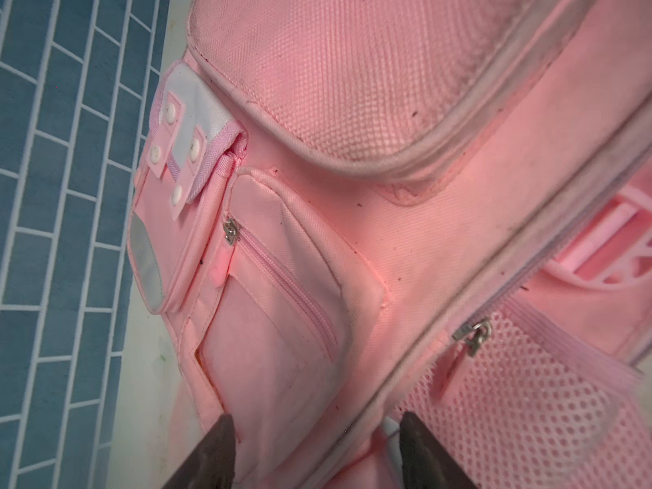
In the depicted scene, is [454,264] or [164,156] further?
[164,156]

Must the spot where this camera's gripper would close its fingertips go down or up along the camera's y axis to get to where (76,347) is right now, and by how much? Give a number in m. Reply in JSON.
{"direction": "down", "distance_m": 0.076}

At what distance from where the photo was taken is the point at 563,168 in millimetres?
85

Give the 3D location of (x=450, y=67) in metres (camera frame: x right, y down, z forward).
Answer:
(0.036, -0.048, 0.084)

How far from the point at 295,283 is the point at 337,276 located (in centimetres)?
3.1

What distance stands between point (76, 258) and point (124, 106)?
24.0 cm

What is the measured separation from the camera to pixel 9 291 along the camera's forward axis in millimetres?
313

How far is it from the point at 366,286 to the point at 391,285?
0.42 inches

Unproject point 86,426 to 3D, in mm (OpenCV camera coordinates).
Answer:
(-327, 231, 349)

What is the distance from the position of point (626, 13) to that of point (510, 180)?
0.05 meters

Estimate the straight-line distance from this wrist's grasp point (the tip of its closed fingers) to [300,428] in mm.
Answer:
45

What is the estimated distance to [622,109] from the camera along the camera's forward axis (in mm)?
79

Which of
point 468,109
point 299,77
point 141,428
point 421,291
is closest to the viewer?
point 468,109

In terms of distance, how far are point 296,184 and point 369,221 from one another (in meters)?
0.05

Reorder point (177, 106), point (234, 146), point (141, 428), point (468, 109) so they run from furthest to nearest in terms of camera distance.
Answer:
point (141, 428) > point (177, 106) > point (234, 146) > point (468, 109)

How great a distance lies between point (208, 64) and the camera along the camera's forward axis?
189 millimetres

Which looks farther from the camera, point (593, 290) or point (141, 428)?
point (141, 428)

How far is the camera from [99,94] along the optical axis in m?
0.42

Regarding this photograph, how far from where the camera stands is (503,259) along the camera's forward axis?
0.09 meters

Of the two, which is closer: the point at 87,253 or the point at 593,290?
the point at 593,290

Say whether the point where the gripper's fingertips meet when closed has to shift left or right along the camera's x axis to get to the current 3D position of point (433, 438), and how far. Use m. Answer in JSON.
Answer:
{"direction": "right", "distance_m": 0.033}

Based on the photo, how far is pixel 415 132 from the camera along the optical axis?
0.287 ft

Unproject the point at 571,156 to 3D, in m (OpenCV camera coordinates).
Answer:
(0.072, -0.024, 0.084)

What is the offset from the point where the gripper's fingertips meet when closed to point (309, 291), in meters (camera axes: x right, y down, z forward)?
(-0.005, -0.035, 0.039)

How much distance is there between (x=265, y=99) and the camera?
0.464 ft

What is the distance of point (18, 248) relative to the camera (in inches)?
12.86

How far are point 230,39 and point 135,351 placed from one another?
15.09 inches
